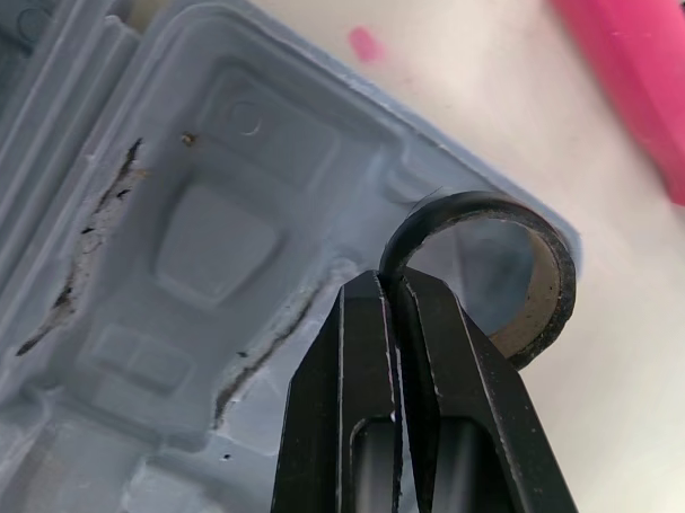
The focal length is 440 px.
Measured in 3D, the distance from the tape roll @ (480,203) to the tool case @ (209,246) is 65 millimetres.
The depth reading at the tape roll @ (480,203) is 93 millimetres.
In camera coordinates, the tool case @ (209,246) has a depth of 110 millimetres.
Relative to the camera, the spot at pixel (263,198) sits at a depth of 109 millimetres.
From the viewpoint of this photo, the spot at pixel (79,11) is 83 millimetres away.
